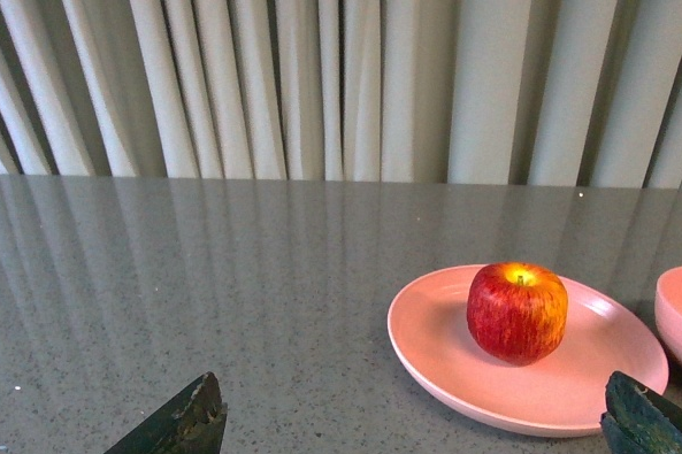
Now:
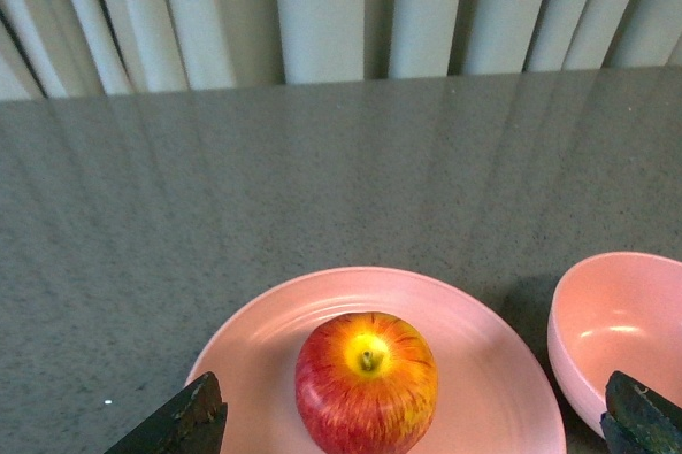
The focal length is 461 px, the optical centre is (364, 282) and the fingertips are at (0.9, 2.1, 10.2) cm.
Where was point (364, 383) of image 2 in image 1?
[519, 285]
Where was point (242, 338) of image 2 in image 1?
[424, 293]
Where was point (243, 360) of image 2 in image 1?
[424, 306]
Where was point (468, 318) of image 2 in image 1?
[591, 304]
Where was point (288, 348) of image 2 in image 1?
[453, 307]
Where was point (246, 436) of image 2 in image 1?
[426, 343]
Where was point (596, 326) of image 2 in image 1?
out of view
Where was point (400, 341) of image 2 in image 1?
[543, 272]
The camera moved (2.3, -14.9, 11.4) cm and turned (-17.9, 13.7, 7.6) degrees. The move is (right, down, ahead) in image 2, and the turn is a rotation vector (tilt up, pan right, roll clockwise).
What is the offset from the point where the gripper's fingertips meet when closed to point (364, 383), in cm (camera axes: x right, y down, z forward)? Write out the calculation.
In image 1: (519, 285)
Lens distortion: small
With the camera's turn undone = (519, 285) rotated by (17.9, -13.7, -7.6) degrees = (397, 126)
Parallax in y = 126 − 383 = -257 px
Pixels from centre = 126 − 282 = -156 px
Depth = (focal length × move down − pixels from centre × move ahead) / parallax = (461 × (-14.9) − (-156) × 11.4) / (-257) = (-6868.9 − (-1778.4)) / (-257) = -5090.5 / (-257) = 19.8 cm
Right of the camera = (x − centre x) × depth / focal length = (364 − 364) × 19.8 / 461 = 0.0 cm
Down from the camera = (y − centre y) × depth / focal length = (383 − 282) × 19.8 / 461 = 4.3 cm
From the fingertips = (right, down, depth) − fingertips = (0.0, 4.3, 19.8) − (0.9, 2.1, 10.2) = (-0.9, 2.2, 9.6) cm
Between the fingers? no
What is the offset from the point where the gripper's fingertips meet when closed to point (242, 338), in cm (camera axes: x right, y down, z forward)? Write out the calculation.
In image 1: (424, 293)
Lens distortion: small
With the camera's turn undone = (424, 293) rotated by (17.9, -13.7, -7.6) degrees = (304, 144)
Parallax in y = 144 − 338 = -194 px
Pixels from centre = 144 − 282 = -138 px
Depth = (focal length × move down − pixels from centre × move ahead) / parallax = (461 × (-14.9) − (-138) × 11.4) / (-194) = (-6868.9 − (-1573.2)) / (-194) = -5295.7 / (-194) = 27.3 cm
Right of the camera = (x − centre x) × depth / focal length = (242 − 364) × 27.3 / 461 = -7.2 cm
Down from the camera = (y − centre y) × depth / focal length = (338 − 282) × 27.3 / 461 = 3.3 cm
From the fingertips = (right, down, depth) − fingertips = (-7.2, 3.3, 27.3) − (0.9, 2.1, 10.2) = (-8.1, 1.2, 17.1) cm
Between the fingers? no
